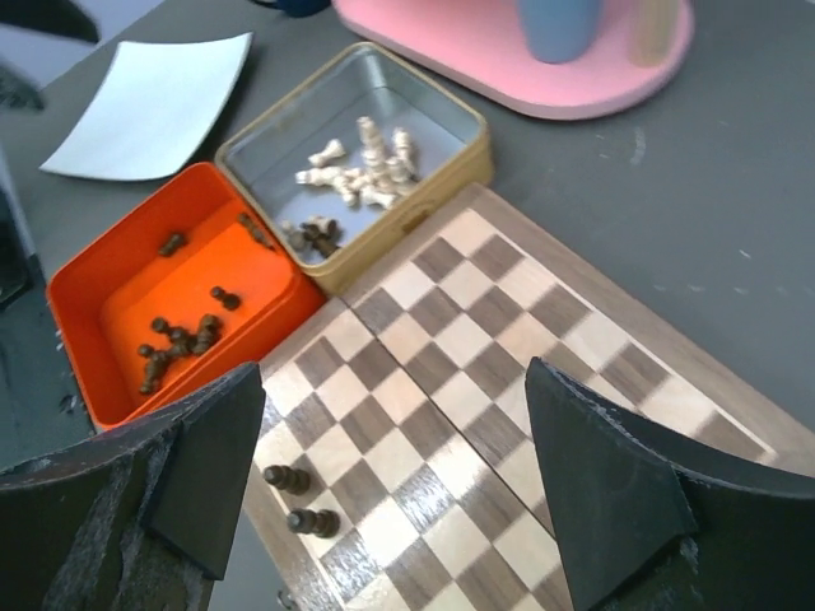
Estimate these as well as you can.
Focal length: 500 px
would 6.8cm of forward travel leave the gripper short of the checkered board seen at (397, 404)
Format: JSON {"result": true}
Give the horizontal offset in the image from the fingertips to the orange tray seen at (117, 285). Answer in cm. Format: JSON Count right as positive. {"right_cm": -27.8}
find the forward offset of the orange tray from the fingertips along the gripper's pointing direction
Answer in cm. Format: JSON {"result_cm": 24.9}
